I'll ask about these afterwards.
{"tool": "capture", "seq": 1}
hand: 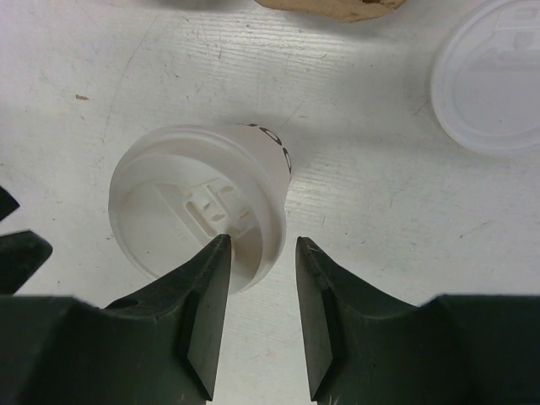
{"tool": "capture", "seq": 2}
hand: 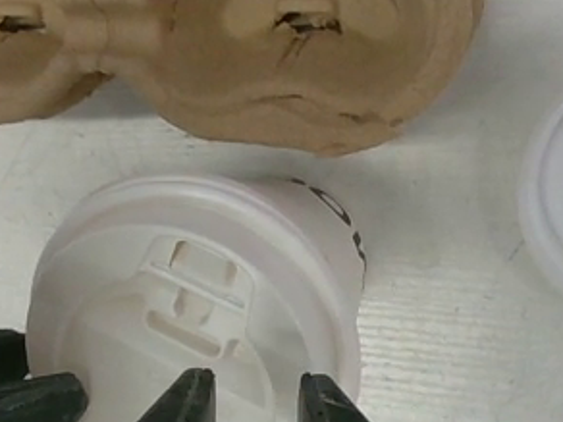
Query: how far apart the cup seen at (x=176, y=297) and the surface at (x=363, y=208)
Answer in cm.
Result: 12.4
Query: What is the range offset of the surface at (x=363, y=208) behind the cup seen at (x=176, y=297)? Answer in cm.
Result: 11.0
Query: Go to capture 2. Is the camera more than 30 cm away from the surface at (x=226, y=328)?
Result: Nope.
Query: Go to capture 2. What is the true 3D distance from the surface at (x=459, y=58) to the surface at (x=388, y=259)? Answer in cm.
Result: 10.1
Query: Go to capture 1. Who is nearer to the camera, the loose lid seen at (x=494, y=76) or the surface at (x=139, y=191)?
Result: surface at (x=139, y=191)
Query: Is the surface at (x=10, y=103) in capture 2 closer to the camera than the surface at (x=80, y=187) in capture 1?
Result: Yep.
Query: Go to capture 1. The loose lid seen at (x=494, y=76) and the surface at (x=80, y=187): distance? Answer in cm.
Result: 33.7
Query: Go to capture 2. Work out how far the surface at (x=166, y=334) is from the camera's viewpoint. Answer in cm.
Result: 17.8
